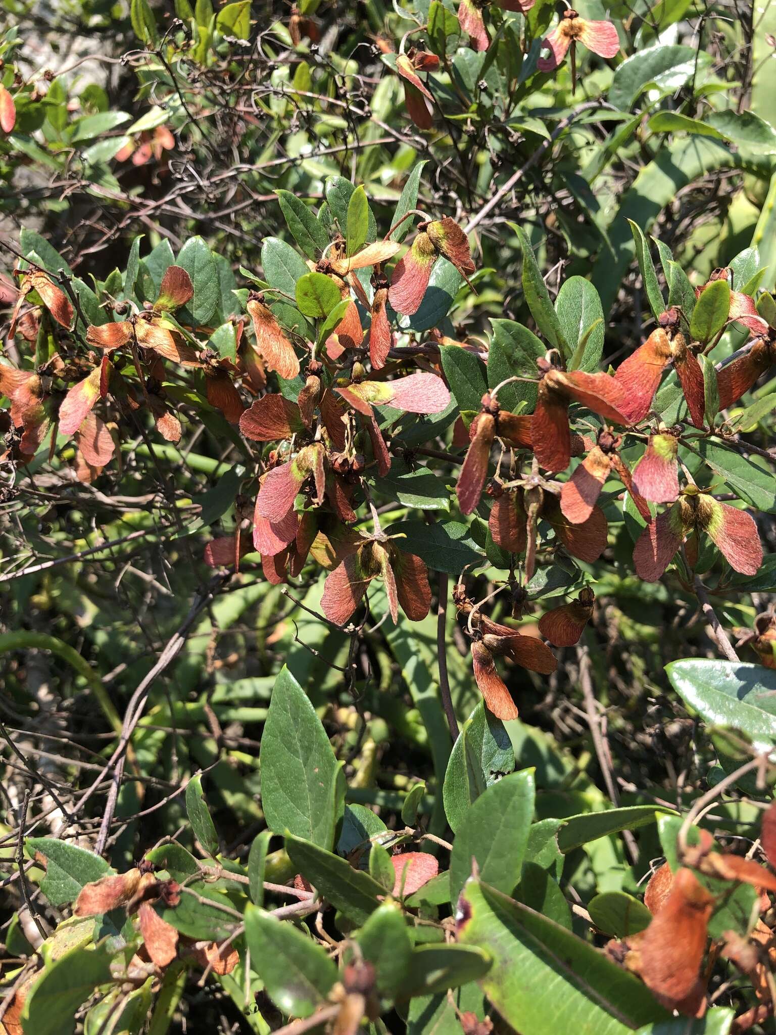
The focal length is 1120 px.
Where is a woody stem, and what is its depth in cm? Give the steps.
Position in the image: (443, 656)
Edge pixels: (439, 573), (453, 741)
Size in pixels = √((453 - 439)² + (741 - 573)²) = 169 px
Actual size ≈ 4.2 cm
Depth = focal length × actual size / size in pixels = 1120 × 4.2 / 169 = 27.8 cm
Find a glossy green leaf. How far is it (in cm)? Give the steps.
Position in the image: (298, 767)
Edge pixels: (284, 665), (308, 839)
Size in pixels = √((308 - 284)² + (839 - 665)²) = 176 px
Actual size ≈ 3.7 cm
Depth = focal length × actual size / size in pixels = 1120 × 3.7 / 176 = 23.5 cm
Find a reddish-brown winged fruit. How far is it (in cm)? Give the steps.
Position in the image: (677, 938)
Edge pixels: (662, 995), (691, 871)
Size in pixels = √((691 - 662)² + (995 - 871)²) = 127 px
Actual size ≈ 2.1 cm
Depth = focal length × actual size / size in pixels = 1120 × 2.1 / 127 = 18.5 cm
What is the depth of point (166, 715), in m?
0.383
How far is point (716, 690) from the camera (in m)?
0.230
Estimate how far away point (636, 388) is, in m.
0.227
